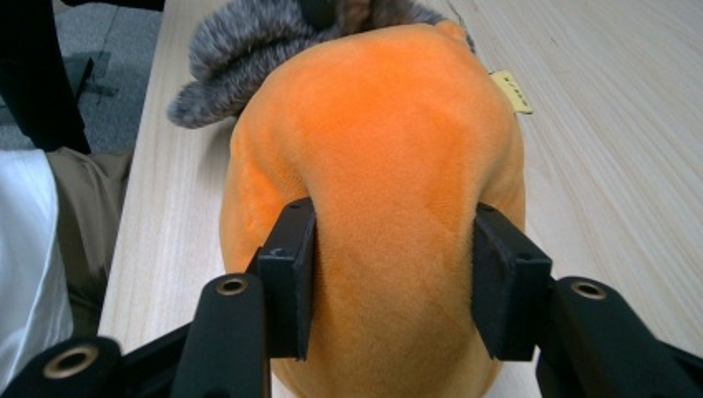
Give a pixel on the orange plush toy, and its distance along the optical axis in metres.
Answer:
[382,141], 0.090 metres

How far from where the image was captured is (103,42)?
1310 millimetres

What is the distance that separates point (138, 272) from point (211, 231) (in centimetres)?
3.9

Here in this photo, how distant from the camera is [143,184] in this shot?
206mm

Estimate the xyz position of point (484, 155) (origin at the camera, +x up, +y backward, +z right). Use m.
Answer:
(0.011, -0.093, 0.035)

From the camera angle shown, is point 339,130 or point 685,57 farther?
point 685,57

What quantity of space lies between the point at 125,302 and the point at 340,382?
0.431ft

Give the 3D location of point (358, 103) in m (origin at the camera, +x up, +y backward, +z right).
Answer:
(0.025, -0.094, 0.002)

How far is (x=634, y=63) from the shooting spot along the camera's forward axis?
322 millimetres

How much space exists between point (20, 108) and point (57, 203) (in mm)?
219

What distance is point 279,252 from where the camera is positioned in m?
0.073

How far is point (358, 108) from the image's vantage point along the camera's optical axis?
9.3 cm

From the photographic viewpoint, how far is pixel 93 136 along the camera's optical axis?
3.490 ft

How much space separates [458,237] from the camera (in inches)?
3.42

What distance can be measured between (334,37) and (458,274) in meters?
0.106

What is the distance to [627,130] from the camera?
26.9 cm

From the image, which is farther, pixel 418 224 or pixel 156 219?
pixel 156 219

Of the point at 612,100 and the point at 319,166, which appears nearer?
the point at 319,166
